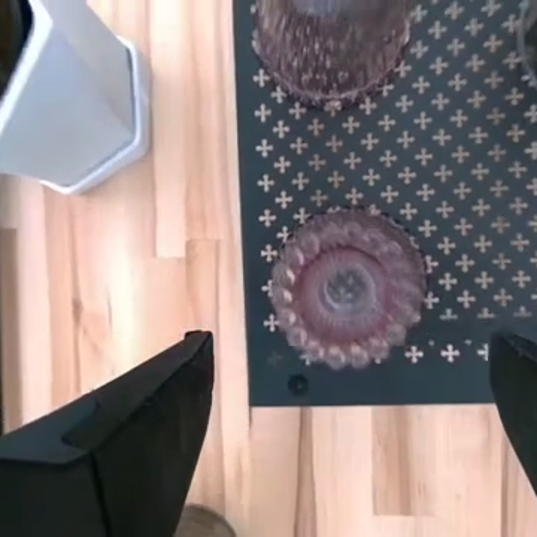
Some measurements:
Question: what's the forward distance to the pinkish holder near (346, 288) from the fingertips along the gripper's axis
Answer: 0.028m

